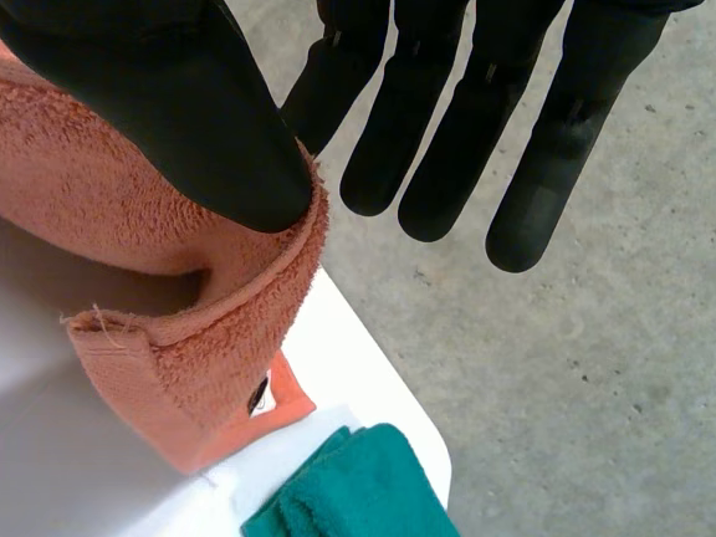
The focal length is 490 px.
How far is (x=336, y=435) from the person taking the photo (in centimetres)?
45.5

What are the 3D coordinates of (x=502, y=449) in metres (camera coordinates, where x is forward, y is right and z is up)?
(0.674, 0.199, -0.248)

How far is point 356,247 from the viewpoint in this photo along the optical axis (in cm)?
67.3

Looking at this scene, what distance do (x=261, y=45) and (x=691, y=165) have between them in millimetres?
551

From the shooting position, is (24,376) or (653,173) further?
(653,173)

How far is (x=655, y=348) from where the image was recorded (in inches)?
23.35

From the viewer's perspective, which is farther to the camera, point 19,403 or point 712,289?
point 712,289

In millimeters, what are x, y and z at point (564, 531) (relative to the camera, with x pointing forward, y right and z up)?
(674, 285, -361)

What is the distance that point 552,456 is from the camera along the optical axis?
25.88 inches

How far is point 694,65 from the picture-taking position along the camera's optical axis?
51.9 cm

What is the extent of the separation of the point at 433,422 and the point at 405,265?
226 mm

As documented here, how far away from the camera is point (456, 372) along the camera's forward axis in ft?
2.197

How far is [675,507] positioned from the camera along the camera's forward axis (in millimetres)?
625

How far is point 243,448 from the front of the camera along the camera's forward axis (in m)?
0.364

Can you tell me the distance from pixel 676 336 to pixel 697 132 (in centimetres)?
23.9

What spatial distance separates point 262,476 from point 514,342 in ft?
1.296

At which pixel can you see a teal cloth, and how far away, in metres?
(357, 501), 0.344 metres
